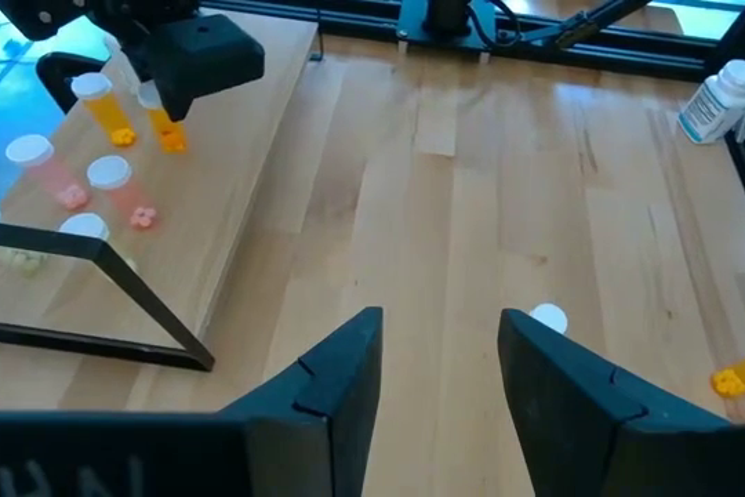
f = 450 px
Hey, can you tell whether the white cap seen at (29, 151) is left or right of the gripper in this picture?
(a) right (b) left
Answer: (b)
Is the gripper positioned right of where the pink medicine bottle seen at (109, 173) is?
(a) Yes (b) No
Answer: (a)
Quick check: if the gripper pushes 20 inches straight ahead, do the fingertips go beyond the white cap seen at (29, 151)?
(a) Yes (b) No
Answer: (a)
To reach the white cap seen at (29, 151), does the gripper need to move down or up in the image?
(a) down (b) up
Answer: (b)
